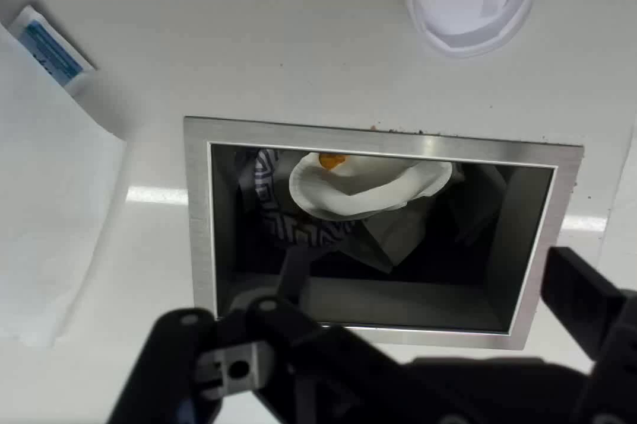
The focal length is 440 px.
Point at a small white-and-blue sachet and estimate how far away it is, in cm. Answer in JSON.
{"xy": [50, 50], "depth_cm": 28.3}
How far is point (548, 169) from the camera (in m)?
0.326
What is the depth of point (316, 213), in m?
0.502
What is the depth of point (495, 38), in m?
0.280
